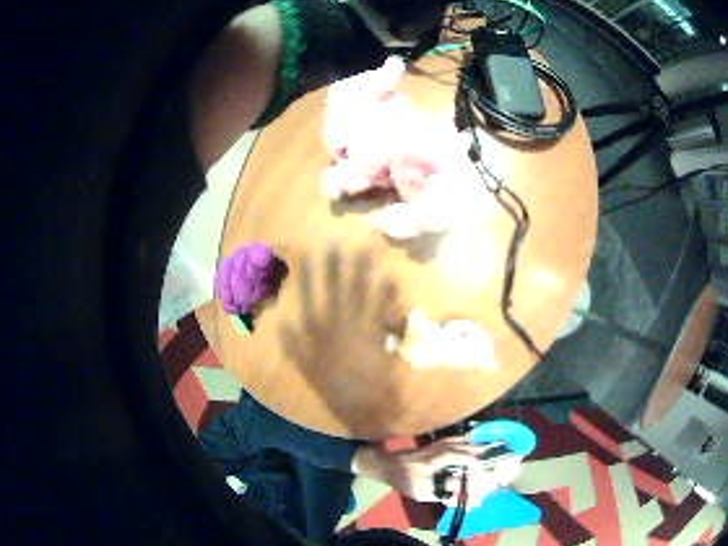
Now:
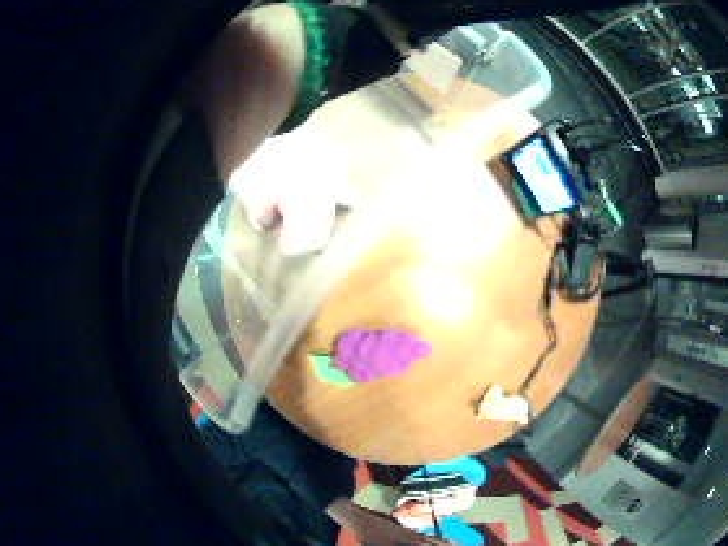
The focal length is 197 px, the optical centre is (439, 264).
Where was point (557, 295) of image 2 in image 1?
[494, 137]
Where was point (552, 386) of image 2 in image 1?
[560, 301]
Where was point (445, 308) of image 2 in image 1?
[310, 205]
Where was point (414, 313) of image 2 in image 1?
[283, 225]
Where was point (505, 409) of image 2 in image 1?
[463, 348]
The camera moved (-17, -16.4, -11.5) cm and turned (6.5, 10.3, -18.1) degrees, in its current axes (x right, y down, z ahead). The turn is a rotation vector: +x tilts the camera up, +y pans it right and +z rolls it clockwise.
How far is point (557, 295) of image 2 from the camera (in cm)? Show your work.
In image 1: (494, 137)
Lens distortion: too large to triangulate
Estimated depth ≈ 35.7 cm
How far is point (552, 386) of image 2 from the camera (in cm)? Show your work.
In image 1: (560, 301)
Lens distortion: too large to triangulate
Estimated depth ≈ 37.1 cm
